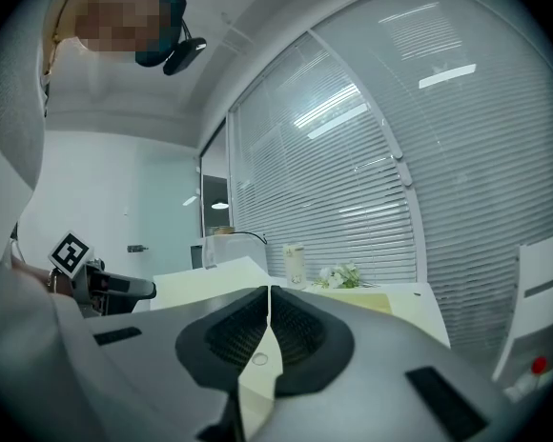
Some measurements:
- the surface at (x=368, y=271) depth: 0.474 m
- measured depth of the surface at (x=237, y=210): 1.070 m
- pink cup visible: no
